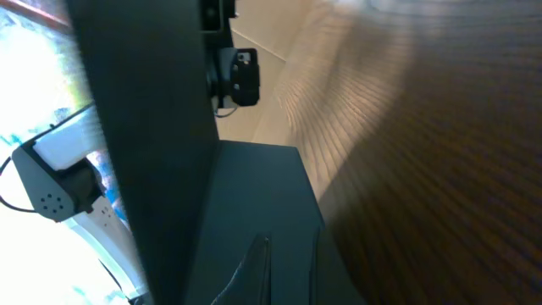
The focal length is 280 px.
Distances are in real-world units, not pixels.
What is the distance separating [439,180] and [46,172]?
1.587 feet

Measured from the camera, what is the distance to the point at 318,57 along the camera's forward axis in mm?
547

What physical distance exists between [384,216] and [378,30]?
23.7cm

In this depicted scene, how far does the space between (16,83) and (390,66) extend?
119.2 centimetres

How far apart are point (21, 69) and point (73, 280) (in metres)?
0.925

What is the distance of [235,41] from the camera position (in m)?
0.900

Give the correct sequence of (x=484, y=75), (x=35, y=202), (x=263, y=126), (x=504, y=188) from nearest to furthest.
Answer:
(x=504, y=188) → (x=484, y=75) → (x=35, y=202) → (x=263, y=126)

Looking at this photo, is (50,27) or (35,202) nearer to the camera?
(35,202)

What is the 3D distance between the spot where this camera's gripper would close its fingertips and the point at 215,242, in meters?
0.058

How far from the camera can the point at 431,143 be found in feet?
0.603

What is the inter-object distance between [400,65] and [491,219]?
0.172 m

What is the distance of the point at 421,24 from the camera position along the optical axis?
248mm

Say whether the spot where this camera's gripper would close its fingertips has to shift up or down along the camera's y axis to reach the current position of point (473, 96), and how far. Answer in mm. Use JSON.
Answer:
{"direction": "up", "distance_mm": 68}

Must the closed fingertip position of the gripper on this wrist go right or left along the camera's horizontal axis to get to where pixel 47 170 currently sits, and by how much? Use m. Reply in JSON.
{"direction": "left", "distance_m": 0.322}

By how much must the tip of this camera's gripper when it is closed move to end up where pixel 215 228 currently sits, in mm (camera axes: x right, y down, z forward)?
(-29, 8, 59)

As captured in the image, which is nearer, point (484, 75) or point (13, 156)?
point (484, 75)

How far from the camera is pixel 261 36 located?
0.897 m

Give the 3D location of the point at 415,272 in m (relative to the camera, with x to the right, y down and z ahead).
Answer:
(0.086, 0.071, 0.159)

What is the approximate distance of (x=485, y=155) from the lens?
0.475 ft

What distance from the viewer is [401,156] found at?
0.207 metres

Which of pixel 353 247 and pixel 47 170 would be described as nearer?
pixel 353 247

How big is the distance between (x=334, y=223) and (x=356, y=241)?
42 millimetres

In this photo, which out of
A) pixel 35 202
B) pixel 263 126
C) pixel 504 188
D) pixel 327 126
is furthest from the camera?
pixel 263 126

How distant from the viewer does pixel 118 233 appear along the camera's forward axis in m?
0.500

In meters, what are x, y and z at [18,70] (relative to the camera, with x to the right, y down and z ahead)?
(-0.842, -0.271, 0.916)

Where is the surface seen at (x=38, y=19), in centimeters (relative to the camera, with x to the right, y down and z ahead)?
(-73.2, -42.1, 86.7)

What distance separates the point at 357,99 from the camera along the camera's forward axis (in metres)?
0.314
